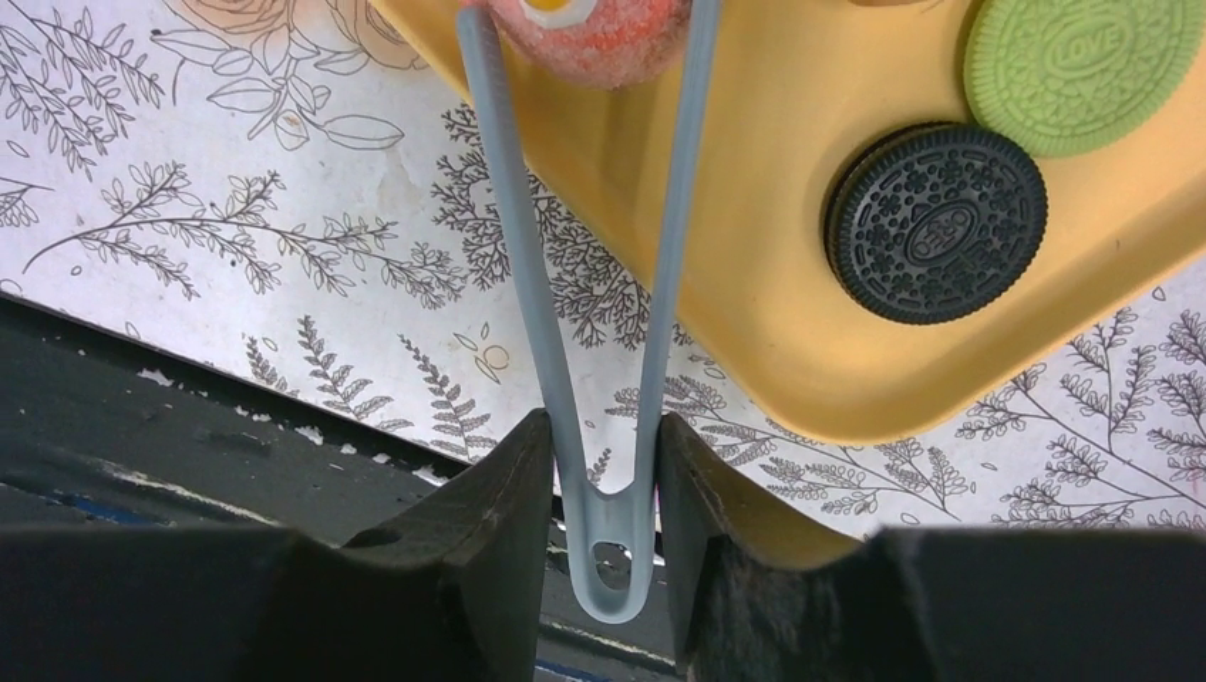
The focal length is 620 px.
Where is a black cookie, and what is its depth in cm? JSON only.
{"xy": [936, 216], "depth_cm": 13.5}
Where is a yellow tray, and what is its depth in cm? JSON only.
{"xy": [835, 71], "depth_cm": 13.7}
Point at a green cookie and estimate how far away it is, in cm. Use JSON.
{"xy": [1078, 63], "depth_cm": 12.6}
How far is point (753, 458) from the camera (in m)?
0.182
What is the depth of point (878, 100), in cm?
13.8
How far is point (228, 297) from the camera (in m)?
0.175
